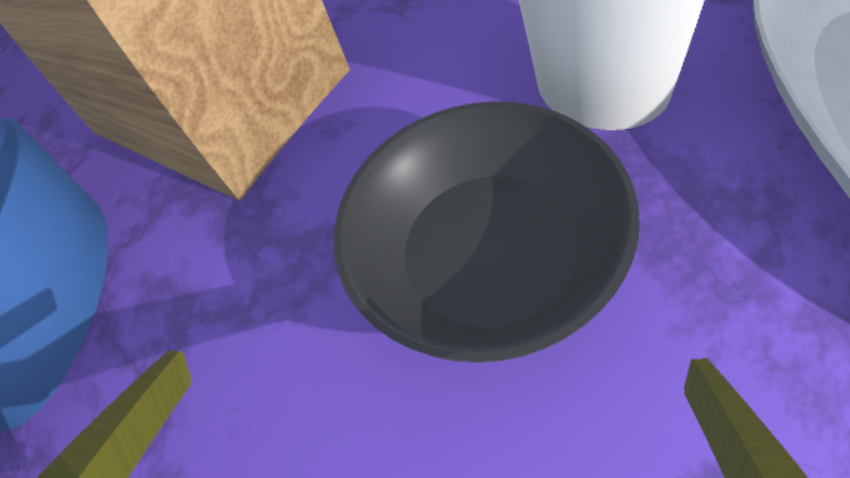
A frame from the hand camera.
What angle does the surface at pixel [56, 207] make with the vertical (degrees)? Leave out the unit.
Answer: 1
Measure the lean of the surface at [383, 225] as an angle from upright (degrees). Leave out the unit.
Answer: 44
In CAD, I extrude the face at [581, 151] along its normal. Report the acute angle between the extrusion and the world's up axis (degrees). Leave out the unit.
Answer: 60
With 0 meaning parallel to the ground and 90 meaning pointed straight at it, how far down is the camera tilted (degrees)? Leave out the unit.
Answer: 56
